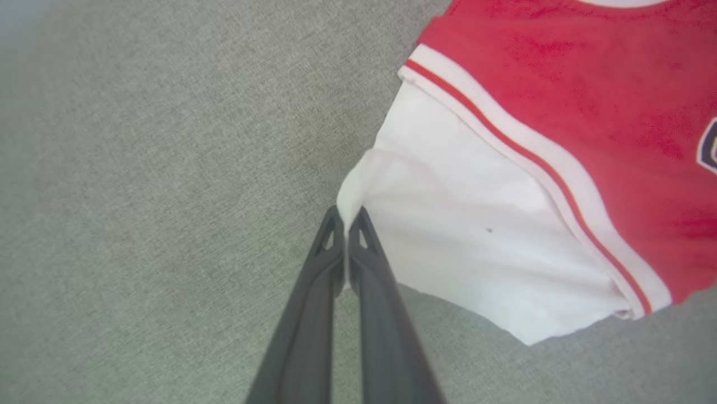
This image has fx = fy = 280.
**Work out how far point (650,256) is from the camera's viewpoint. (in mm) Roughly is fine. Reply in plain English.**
The depth is 115 mm.

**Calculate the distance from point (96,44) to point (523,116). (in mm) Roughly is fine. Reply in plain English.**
It comes to 249 mm.

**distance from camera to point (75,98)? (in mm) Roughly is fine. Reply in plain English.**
Somewhere near 154 mm.

